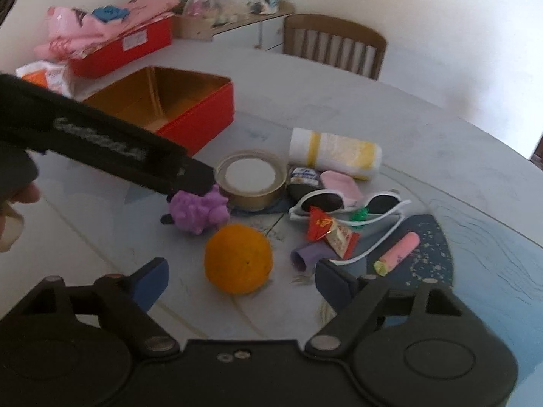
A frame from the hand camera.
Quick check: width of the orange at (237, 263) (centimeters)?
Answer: approx. 5.1cm
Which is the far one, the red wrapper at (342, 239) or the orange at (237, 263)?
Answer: the red wrapper
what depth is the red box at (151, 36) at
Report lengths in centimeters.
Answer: approx. 64.5cm
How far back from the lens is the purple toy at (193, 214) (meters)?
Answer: approx. 0.243m
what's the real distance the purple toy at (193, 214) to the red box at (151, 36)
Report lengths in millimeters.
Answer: approx. 636mm
